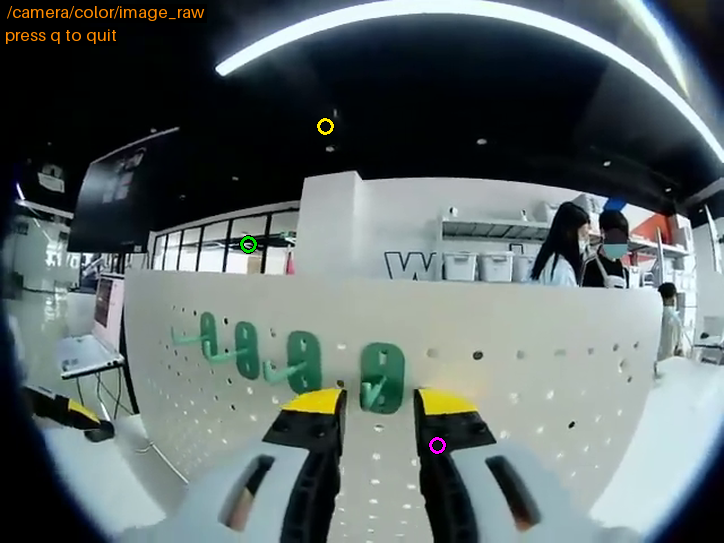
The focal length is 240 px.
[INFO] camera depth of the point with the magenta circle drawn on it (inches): 2.6
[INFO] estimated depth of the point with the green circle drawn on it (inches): 149.6
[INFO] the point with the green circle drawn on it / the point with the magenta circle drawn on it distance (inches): 174.0
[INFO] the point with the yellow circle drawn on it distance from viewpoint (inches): 84.2
